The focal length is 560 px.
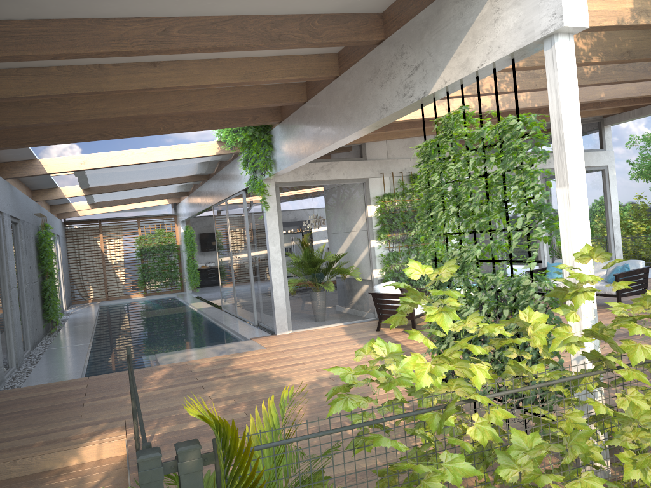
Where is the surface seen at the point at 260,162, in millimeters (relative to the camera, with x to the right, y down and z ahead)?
(-1060, -1331, 9259)

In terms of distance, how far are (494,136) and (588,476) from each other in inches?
97.3

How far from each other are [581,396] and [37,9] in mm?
4572

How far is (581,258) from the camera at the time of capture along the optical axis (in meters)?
2.76

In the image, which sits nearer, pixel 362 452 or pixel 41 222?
pixel 362 452

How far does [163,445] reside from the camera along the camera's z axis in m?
4.73

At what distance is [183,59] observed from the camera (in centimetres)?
573

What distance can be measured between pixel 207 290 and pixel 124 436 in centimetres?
1703

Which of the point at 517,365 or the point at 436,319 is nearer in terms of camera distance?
the point at 436,319

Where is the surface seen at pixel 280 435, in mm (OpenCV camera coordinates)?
(-207, 885, 2602)

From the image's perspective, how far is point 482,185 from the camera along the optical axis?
4.12m

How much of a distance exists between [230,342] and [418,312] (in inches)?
133

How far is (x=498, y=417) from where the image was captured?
250cm

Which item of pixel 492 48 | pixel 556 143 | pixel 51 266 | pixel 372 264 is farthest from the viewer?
pixel 51 266

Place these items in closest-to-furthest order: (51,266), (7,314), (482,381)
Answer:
(482,381) < (7,314) < (51,266)

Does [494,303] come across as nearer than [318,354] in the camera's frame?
Yes

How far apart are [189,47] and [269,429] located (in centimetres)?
344

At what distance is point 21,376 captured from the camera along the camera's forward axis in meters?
8.27

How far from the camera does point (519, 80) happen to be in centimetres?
736

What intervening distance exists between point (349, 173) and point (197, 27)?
231 inches

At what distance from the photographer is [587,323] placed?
11.2 feet

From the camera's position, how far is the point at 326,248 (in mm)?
10219

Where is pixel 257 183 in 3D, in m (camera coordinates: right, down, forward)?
(-1.14, -1.01, 9.46)
